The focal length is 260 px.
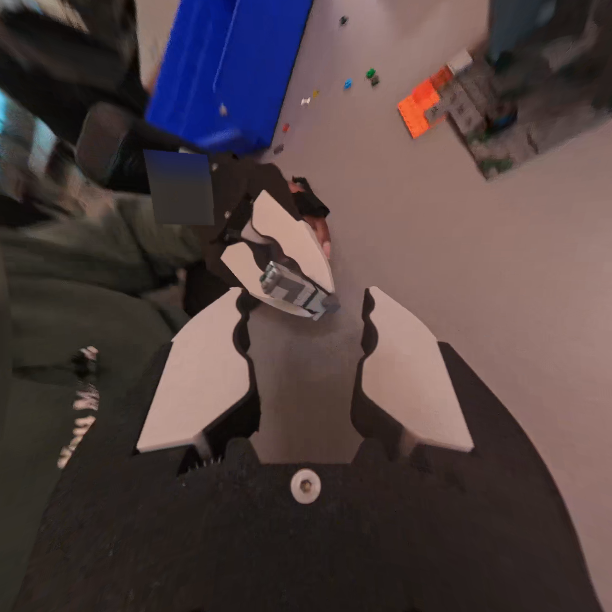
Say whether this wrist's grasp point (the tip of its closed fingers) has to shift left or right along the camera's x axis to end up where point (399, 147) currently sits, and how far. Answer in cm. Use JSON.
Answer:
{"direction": "right", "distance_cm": 9.4}

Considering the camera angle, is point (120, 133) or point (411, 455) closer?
point (411, 455)

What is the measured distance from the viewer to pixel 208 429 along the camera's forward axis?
0.063 metres

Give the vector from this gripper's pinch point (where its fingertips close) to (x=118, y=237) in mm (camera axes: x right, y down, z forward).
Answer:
(-277, -92, 234)

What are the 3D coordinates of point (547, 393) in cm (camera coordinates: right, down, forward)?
(15.4, 5.6, 16.4)

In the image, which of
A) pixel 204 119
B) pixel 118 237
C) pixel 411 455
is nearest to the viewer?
pixel 411 455

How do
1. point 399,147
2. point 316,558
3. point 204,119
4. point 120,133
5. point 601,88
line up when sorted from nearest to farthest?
point 316,558 → point 120,133 → point 601,88 → point 399,147 → point 204,119

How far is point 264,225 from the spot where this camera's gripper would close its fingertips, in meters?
0.080

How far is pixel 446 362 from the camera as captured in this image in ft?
0.268

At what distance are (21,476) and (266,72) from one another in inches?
19.44

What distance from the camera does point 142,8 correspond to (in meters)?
0.711

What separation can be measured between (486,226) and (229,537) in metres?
0.243

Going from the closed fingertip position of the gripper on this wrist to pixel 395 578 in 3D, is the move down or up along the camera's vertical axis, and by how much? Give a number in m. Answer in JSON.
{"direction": "down", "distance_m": 0.050}

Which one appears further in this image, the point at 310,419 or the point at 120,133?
the point at 310,419

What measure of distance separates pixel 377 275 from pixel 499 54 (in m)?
0.202

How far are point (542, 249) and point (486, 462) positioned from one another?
19.0 cm

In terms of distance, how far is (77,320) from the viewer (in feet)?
0.951

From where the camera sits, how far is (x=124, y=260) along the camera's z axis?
0.381 metres

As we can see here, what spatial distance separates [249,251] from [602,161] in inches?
9.82

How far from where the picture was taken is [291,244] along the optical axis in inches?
7.34

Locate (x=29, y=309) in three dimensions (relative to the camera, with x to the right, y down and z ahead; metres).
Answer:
(-0.292, 0.004, 0.271)

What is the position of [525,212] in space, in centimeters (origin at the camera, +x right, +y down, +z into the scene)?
(16.1, -6.9, 18.8)

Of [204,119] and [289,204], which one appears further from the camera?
[204,119]

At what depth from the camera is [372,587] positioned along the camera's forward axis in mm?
38

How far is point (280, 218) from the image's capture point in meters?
0.189

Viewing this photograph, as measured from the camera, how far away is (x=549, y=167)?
18.5cm

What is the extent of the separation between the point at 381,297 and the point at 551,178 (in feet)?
0.588
